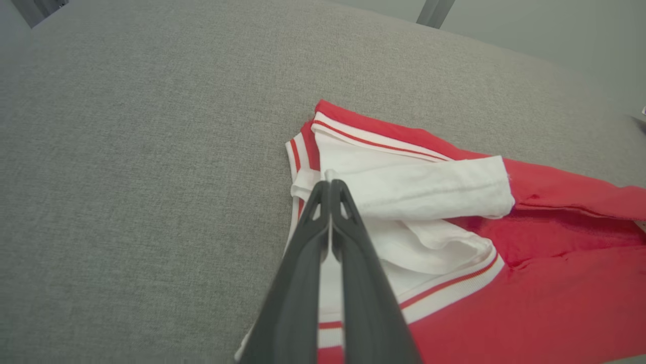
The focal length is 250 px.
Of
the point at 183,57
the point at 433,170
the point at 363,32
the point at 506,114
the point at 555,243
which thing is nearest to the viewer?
the point at 433,170

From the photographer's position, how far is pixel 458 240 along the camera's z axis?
157mm

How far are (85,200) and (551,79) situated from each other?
577mm

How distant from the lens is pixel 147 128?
18.7 cm

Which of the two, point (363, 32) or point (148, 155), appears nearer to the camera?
point (148, 155)

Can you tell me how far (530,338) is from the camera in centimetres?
16.2

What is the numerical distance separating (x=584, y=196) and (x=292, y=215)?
0.261 meters

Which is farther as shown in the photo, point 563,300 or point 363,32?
point 363,32

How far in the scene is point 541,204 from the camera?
198 millimetres

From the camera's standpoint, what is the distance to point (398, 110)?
0.244 meters

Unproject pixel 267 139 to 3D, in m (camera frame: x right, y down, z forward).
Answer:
(-0.045, -0.028, 0.201)

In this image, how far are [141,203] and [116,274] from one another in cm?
4.5

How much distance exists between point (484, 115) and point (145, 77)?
1.117 ft

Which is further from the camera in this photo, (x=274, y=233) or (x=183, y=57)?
(x=183, y=57)

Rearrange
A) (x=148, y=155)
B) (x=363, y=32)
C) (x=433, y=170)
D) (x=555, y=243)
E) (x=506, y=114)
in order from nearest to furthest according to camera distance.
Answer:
1. (x=433, y=170)
2. (x=148, y=155)
3. (x=555, y=243)
4. (x=506, y=114)
5. (x=363, y=32)

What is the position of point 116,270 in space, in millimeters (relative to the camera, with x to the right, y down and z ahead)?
(-124, 58, 143)

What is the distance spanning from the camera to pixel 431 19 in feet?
2.164

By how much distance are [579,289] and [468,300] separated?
10.5 centimetres

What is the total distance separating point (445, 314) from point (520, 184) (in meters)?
0.128

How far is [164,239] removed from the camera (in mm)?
154

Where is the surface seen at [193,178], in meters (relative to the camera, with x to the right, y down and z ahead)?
(-0.092, 0.003, 0.174)

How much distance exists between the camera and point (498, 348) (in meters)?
0.155

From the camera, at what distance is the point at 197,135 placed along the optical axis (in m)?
0.191
